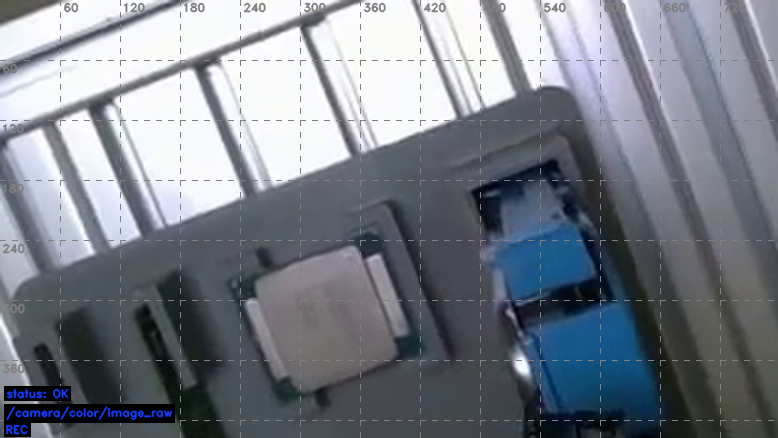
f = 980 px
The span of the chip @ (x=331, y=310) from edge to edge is 48 mm.
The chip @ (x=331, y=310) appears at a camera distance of 319 mm.
